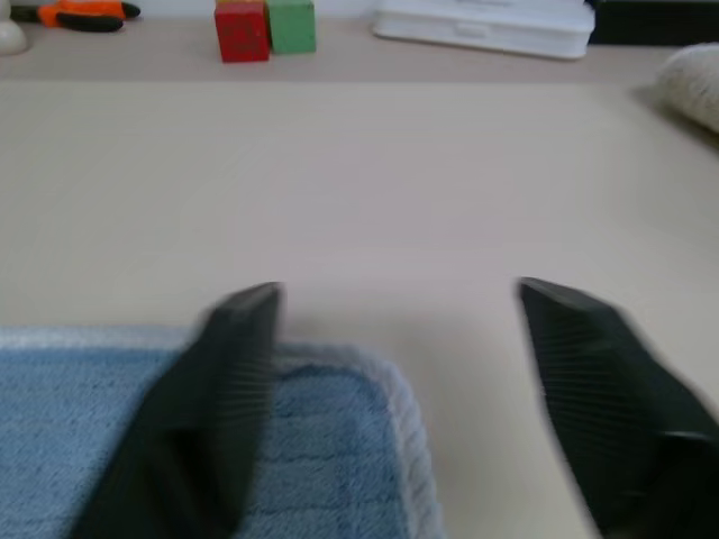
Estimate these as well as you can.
Input: Compared with the spot at pixel (43, 30), is the spot at pixel (21, 435) closer to the camera?
Output: yep
Input: What is the distance between the camera and the spot at pixel (482, 55)?
Output: 40.5 centimeters
Input: Guess how far the spot at pixel (686, 99) is from the lens.
Output: 28.0 centimeters
Input: The spot at pixel (21, 435) is how far from the spot at pixel (43, 30)?
Output: 50.5 centimeters
